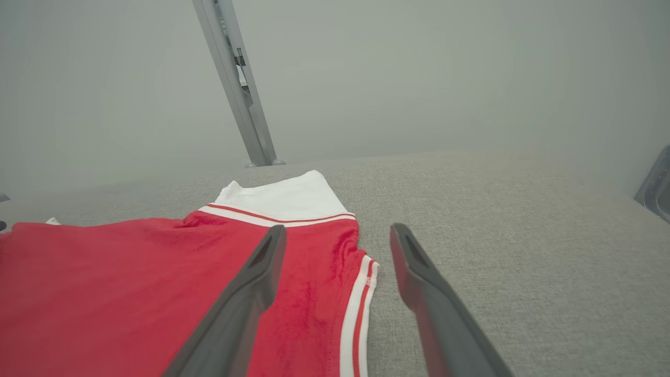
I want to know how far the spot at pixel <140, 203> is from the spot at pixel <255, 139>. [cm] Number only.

38.2

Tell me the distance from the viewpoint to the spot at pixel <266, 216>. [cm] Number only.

26.0

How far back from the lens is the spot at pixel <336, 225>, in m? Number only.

0.232

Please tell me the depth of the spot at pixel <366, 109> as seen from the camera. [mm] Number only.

593

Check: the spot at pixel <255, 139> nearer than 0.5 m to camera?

No

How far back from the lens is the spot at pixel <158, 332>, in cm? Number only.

17.2

